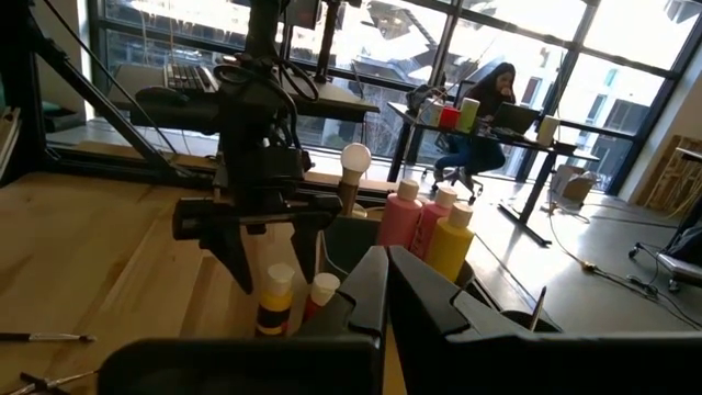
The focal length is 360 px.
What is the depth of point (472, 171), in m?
3.054
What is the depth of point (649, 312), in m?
2.327
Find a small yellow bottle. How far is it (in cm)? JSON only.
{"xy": [452, 237], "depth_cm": 44.0}
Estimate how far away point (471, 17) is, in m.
3.338
